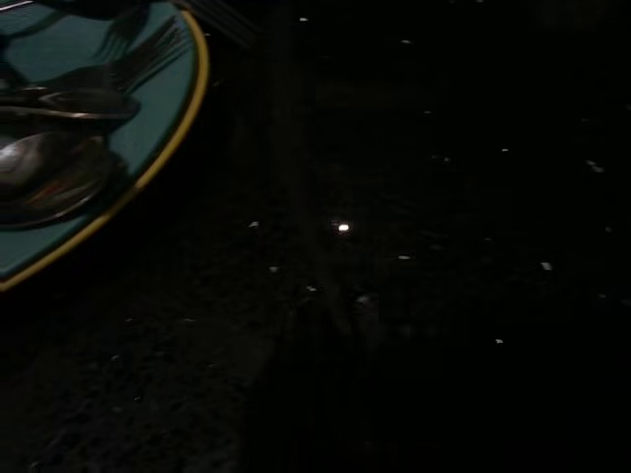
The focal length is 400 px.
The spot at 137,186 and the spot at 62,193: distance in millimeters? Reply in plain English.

The 3D distance between the spot at 137,186 and the spot at 62,193 comes to 22 mm.

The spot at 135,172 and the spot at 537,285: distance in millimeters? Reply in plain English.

The 3D distance between the spot at 135,172 and the spot at 537,285 comes to 139 mm.

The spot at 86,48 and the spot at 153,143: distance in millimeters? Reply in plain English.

The 3D distance between the spot at 86,48 and the spot at 153,143 comes to 80 mm.

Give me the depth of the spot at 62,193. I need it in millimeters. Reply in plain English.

The distance between the lens and the spot at 62,193 is 125 mm.

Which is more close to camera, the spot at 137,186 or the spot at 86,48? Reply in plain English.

The nearer to the camera, of the spot at 137,186 and the spot at 86,48, is the spot at 137,186.

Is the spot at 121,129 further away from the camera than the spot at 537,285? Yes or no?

Yes.

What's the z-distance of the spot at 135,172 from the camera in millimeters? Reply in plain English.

From the look of it, the spot at 135,172 is 138 mm from the camera.

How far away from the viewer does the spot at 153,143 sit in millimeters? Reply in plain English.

The spot at 153,143 appears at a camera distance of 145 mm.

